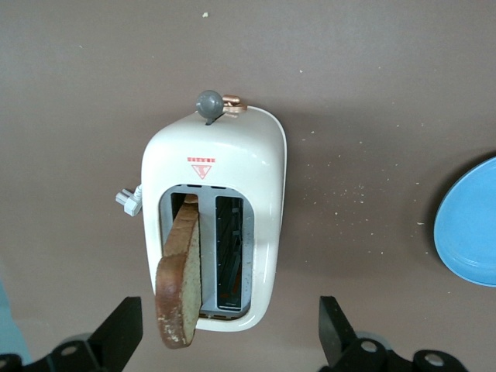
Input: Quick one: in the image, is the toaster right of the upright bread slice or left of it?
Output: right
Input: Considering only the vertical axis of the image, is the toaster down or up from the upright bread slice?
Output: up
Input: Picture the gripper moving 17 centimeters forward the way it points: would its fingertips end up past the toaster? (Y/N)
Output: Y
